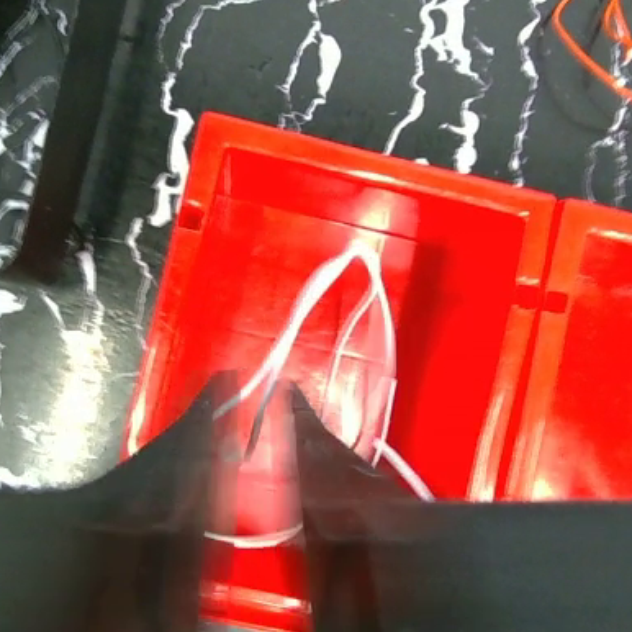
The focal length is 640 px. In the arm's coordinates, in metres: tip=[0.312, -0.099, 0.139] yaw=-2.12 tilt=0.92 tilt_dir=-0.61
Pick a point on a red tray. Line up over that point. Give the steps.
Red tray: at (275, 198)
Going straight down, the gripper lands at: (238, 369)
Gap right in the picture ≈ 0.013 m
Gap up in the picture ≈ 0.070 m
Picture right, in the arm's axes = (cos(yaw), sin(yaw)) = (cos(-2.12), sin(-2.12)) = (-0.522, -0.853)
Picture up, in the arm's axes = (-sin(yaw), cos(yaw)) = (0.853, -0.522)
Move = gap right × picture right + gap up × picture up = 0.013 × (-0.522, -0.853) + 0.070 × (0.853, -0.522) = (0.053, -0.048) m
Target = tip + move = (0.312, -0.099) + (0.053, -0.048) = (0.365, -0.147) m
Length of the move = √(0.053² + (-0.048)²) = 0.072 m
Lined up before the move (within 0.02 m)? 0.072 ≥ 0.02, so no
